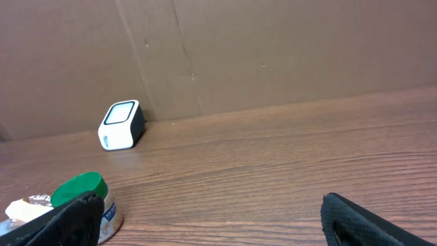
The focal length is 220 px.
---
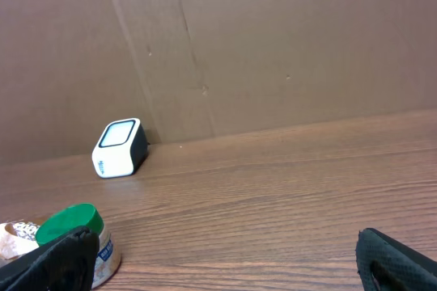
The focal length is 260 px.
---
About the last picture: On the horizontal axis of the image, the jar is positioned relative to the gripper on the left.
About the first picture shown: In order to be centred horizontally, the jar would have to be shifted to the right.
